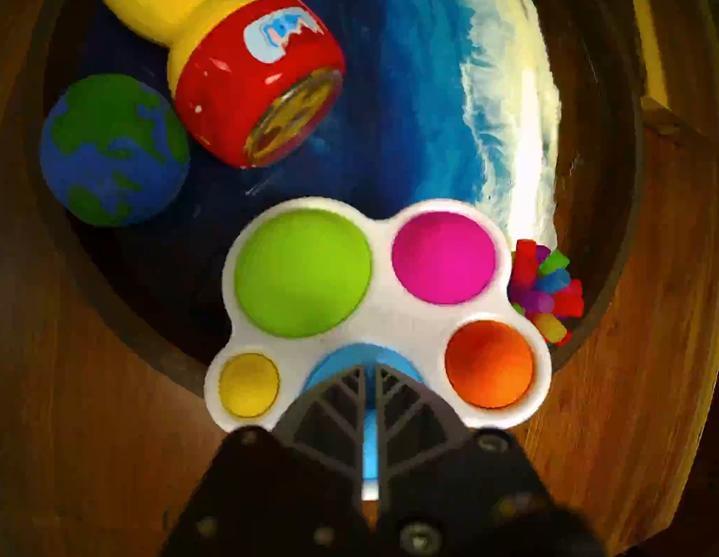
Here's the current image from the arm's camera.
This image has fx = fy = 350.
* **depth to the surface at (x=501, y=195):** 24.3cm.
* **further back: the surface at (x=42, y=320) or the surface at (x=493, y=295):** The surface at (x=42, y=320).
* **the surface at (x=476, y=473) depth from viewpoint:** 6.3cm.
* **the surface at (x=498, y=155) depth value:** 24.1cm.
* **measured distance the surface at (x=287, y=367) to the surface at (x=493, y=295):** 8.4cm.
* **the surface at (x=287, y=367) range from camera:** 13.0cm.
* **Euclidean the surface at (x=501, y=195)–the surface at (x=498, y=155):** 3.0cm.
